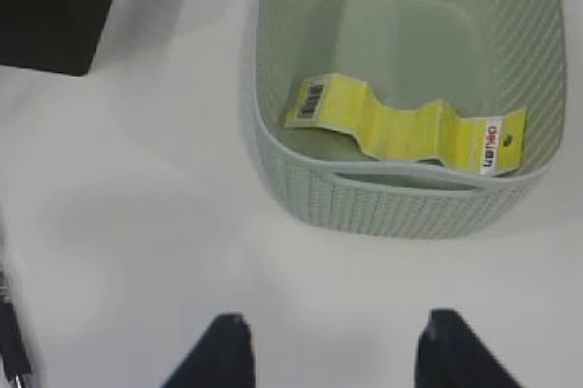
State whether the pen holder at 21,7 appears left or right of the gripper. Left.
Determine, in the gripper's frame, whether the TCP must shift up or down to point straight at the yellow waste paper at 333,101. Down.
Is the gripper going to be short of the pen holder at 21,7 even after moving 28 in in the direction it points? No.
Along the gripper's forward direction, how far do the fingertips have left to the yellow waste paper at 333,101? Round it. 13 in.
